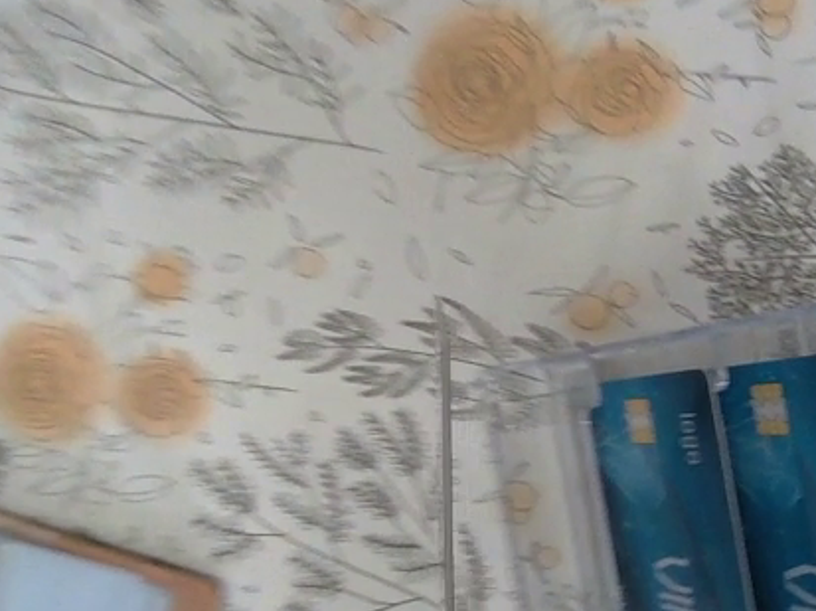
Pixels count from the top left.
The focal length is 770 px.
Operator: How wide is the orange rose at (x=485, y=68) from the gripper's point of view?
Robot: Around 4.3 centimetres, I'd say.
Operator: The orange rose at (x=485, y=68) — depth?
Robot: It's 23.8 centimetres away.
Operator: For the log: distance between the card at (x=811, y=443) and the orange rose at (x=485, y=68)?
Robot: Around 15.1 centimetres.
